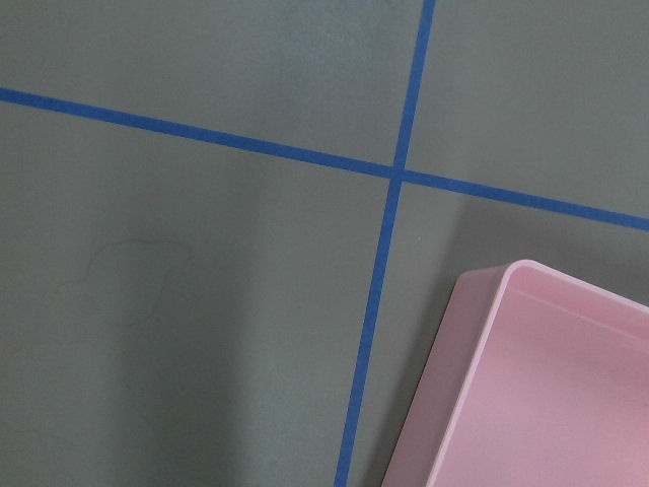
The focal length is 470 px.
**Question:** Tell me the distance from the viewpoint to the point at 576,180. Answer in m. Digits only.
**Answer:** 0.400

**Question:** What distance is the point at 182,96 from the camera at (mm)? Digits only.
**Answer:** 379

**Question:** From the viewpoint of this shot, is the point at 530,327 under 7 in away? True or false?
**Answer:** false

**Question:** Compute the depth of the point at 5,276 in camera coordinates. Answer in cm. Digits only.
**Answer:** 36.7

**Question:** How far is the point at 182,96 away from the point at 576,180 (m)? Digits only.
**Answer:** 0.337

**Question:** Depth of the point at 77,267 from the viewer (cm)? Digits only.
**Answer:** 37.1

